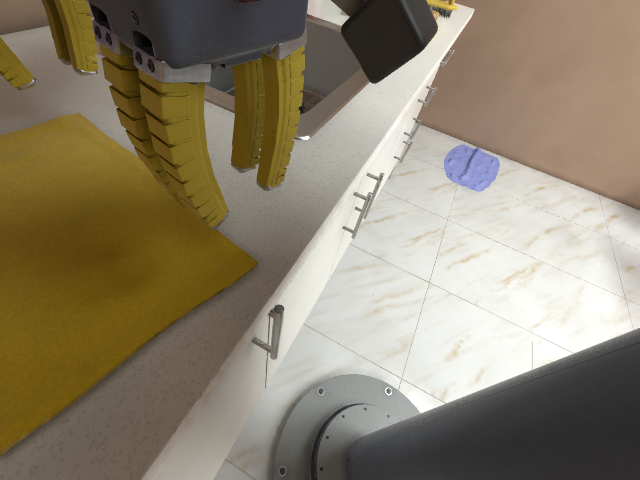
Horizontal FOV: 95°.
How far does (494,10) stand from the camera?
1804 mm

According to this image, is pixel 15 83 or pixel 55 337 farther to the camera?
pixel 15 83

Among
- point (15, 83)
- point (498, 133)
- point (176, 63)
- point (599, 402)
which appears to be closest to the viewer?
point (176, 63)

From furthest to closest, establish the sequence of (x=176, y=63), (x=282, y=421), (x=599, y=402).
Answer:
(x=282, y=421)
(x=599, y=402)
(x=176, y=63)

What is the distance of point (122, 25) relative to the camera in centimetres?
11.7

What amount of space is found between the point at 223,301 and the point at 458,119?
100.51 inches

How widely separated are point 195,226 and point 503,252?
1.79 meters

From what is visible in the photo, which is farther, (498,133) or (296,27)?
(498,133)

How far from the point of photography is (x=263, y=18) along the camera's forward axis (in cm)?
13.8

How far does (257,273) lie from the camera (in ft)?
0.90

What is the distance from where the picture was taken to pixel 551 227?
186.0cm

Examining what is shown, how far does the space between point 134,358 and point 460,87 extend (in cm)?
255.8

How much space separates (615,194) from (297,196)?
9.376ft

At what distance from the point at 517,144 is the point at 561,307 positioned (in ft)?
4.38

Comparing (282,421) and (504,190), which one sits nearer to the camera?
(282,421)

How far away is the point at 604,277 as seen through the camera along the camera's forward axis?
1653mm

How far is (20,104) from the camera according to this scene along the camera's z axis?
37.4 centimetres

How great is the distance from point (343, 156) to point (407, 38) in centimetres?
32.0

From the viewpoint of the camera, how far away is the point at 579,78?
1833 millimetres

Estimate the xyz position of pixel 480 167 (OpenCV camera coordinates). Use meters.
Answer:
(1.189, -0.537, 2.170)

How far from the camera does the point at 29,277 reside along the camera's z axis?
23.5 centimetres

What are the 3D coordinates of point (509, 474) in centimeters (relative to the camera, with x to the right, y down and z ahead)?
(18.2, 22.5, 28.1)

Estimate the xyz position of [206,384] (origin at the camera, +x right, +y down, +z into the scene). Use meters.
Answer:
(-0.082, 0.104, 0.211)
